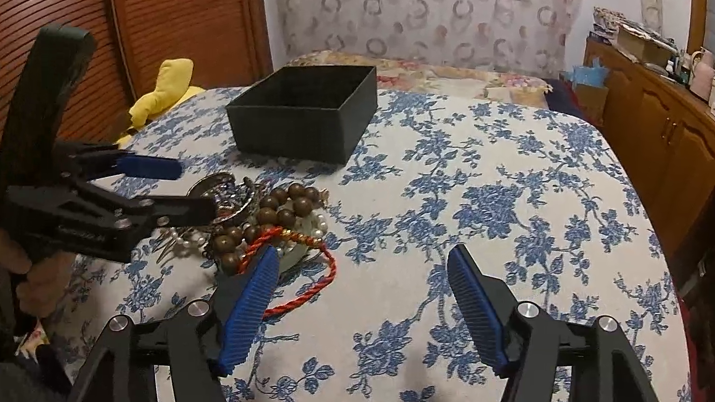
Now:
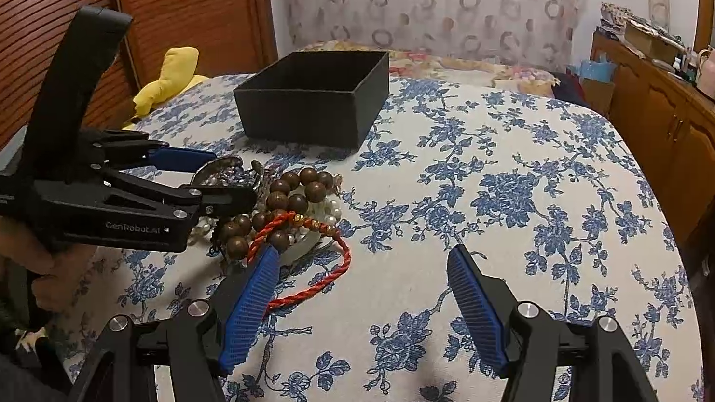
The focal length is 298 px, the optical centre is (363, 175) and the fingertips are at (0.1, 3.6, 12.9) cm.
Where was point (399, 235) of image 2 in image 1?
[382, 247]
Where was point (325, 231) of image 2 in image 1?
[312, 243]
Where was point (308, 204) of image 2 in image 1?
[295, 218]
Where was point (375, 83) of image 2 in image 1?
[361, 99]
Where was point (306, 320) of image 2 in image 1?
[293, 328]
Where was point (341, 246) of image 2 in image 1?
[327, 257]
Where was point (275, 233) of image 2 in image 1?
[264, 246]
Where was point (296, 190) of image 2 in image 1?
[284, 205]
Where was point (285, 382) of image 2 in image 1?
[274, 386]
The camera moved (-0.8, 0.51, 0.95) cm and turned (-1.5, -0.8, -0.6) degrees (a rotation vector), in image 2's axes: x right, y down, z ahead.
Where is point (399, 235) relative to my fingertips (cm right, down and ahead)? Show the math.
Match in image 1: (382, 247)
Lens distortion: small
Without the rotation = (382, 247) rotated by (1.5, 0.8, 0.6) degrees = (385, 239)
Parallax in x = 385 - 399 = -14 px
Pixels from centre = 385 - 363 = 22 px
Depth = (focal length * move right - pixels from centre * move ahead) / parallax = (298 * (-0.8) - 22 * 0.95) / (-14) = (-238.4 - 20.9) / (-14) = -259.3 / (-14) = 18.5 cm
Right of the camera = (x - centre x) * depth / focal length = (399 - 363) * 18.5 / 298 = 2.2 cm
Down from the camera = (y - centre y) * depth / focal length = (235 - 175) * 18.5 / 298 = 3.7 cm
From the fingertips = (right, down, depth) - fingertips = (2.2, 3.7, 18.5) - (0.1, 3.6, 12.9) = (2.1, 0.1, 5.6) cm
If I closed now, would that point be between the fingertips? no
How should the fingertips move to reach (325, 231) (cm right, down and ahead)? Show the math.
Match in image 1: (312, 243)
Lens distortion: small
Without the rotation = (312, 243) rotated by (1.5, 0.8, 0.6) degrees = (316, 234)
Parallax in x = 316 - 325 = -9 px, too small to triangulate
Estimated depth ≈ 17.6 cm
Right of the camera = (x - centre x) * depth / focal length = (325 - 363) * 17.6 / 298 = -2.2 cm
Down from the camera = (y - centre y) * depth / focal length = (231 - 175) * 17.6 / 298 = 3.3 cm
From the fingertips = (right, down, depth) - fingertips = (-2.2, 3.3, 17.6) - (0.1, 3.6, 12.9) = (-2.3, -0.3, 4.7) cm
If I closed now, would that point be between the fingertips? no
